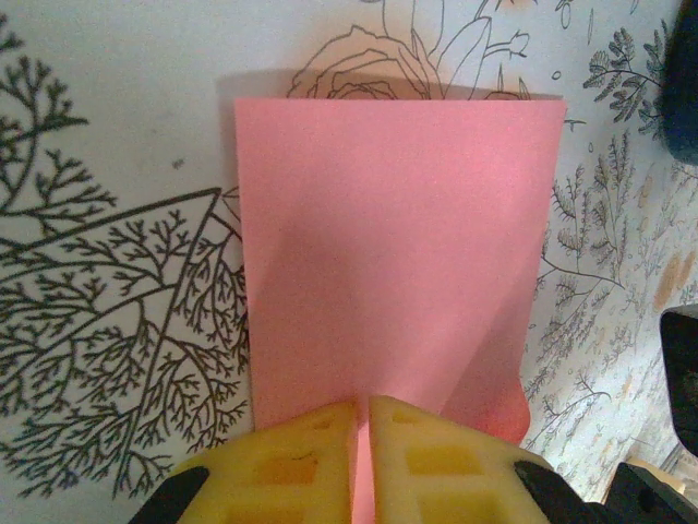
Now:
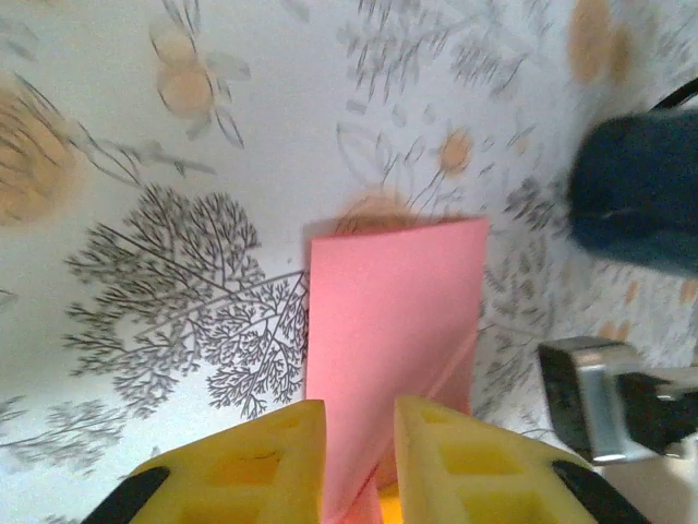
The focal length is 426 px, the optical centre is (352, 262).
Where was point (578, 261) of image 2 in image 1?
[661, 170]
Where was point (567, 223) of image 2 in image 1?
[658, 111]
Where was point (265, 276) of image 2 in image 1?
[117, 205]
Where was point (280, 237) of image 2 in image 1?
[144, 108]
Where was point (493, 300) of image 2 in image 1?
[557, 233]
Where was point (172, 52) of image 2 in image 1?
out of view
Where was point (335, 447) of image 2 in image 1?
hidden
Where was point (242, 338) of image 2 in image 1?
[82, 348]
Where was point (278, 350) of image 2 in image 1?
[182, 359]
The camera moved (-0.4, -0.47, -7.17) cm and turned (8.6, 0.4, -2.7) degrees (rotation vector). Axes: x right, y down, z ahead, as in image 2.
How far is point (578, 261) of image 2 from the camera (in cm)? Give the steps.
In image 1: (661, 170)
Lens distortion: small
Corrected for the turn = (661, 170) rotated by (-8.6, -0.4, 2.7) degrees = (653, 250)
Disparity in x = 653 - 578 = 75 px
Pixels from centre = 653 - 352 = 301 px
Depth = (focal length * move right - pixels from centre * move ahead) / disparity = (426 * (-0.4) - 301 * (-7.17)) / 75 = (-170.4 - (-2158.17)) / 75 = 1987.77 / 75 = 26.5 cm
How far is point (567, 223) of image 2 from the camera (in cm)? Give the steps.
In image 1: (658, 111)
Lens distortion: small
Corrected for the turn = (658, 111) rotated by (-8.6, -0.4, 2.7) degrees = (647, 194)
Disparity in x = 647 - 567 = 80 px
Pixels from centre = 647 - 352 = 295 px
Depth = (focal length * move right - pixels from centre * move ahead) / disparity = (426 * (-0.4) - 295 * (-7.17)) / 80 = (-170.4 - (-2115.15)) / 80 = 1944.75 / 80 = 24.3 cm
